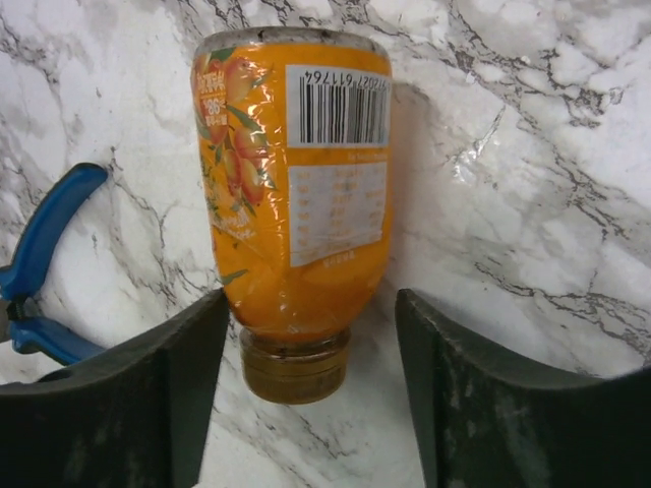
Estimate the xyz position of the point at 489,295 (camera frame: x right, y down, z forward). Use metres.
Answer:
(0.057, 0.017, 0.140)

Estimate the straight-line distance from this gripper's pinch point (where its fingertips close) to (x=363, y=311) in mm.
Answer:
24

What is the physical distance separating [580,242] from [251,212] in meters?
0.104

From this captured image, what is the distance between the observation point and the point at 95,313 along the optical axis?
23.6 cm

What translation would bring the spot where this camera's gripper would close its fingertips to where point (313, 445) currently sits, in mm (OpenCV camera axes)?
(-1, 69, 27)

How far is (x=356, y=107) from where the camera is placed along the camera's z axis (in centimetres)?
10.6

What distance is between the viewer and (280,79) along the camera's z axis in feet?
0.318

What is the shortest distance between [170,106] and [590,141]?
0.594 feet

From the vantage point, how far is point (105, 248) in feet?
0.747

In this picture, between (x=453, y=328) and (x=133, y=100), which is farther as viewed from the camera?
(x=133, y=100)

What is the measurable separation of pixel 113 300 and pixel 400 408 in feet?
0.561

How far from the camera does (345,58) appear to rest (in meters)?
0.101

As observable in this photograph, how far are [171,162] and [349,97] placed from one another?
0.420 feet

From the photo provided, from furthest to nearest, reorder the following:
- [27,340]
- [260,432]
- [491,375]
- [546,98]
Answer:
[27,340]
[260,432]
[546,98]
[491,375]

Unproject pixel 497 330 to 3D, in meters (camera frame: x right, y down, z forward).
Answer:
(0.059, 0.029, 0.139)

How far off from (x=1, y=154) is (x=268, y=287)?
0.266m

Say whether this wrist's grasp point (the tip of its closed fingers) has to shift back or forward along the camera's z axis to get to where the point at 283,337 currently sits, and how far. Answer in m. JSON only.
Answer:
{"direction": "back", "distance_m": 0.024}

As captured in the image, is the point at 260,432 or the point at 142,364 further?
the point at 260,432

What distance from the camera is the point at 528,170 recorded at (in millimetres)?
131

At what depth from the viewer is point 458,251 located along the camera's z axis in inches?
5.64

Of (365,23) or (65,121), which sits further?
(65,121)

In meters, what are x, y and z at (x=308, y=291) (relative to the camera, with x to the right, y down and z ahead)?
(-0.006, 0.013, 0.114)

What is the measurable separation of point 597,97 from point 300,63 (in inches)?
3.67

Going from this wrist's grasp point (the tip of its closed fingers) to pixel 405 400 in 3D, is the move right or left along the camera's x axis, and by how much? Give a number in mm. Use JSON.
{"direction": "right", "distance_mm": 36}

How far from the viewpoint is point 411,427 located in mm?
156

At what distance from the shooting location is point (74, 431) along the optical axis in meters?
0.060

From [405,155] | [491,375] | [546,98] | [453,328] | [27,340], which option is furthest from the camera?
[27,340]
